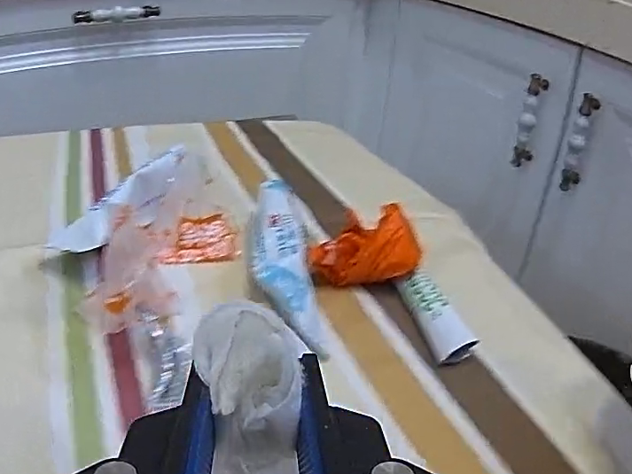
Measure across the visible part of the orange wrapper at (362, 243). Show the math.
Actual size ≈ 3.4 cm
Edges: (359, 222), (370, 283)
Size in the image = √((370 − 359)² + (283 − 222)²) = 62 px
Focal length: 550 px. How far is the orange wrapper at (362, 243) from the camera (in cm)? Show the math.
Distance = focal length × actual size ÷ size in the image = 550 × 3.4 ÷ 62 = 30.2 cm
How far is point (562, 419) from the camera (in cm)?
21.5
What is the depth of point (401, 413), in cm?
22.2
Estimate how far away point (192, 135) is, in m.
0.49
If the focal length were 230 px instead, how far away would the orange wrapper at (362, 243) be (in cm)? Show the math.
Distance = focal length × actual size ÷ size in the image = 230 × 3.4 ÷ 62 = 12.6 cm
